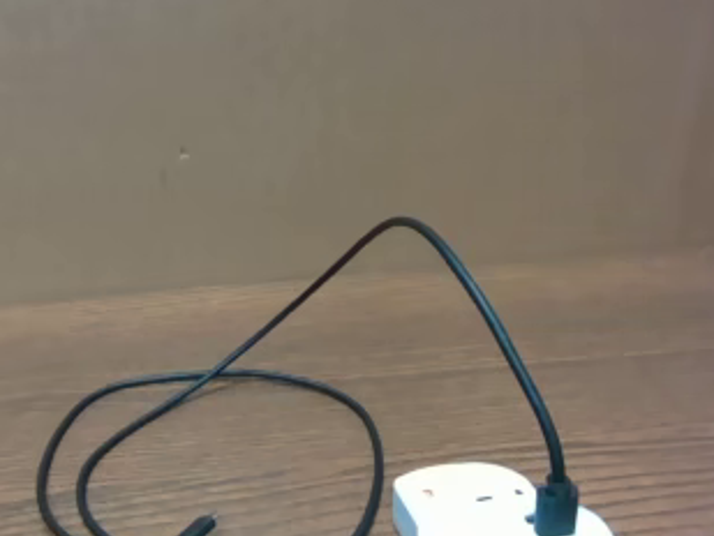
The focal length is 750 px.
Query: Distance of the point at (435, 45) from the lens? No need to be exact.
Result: 60 centimetres
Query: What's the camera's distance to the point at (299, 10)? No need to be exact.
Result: 57 centimetres
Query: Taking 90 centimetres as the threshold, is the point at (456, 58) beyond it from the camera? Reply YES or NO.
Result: NO
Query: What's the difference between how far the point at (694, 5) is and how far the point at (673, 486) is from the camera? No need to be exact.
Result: 24 centimetres
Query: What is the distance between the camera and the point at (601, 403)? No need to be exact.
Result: 47 centimetres
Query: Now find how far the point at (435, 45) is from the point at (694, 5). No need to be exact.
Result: 20 centimetres
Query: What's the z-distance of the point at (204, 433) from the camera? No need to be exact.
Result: 43 centimetres
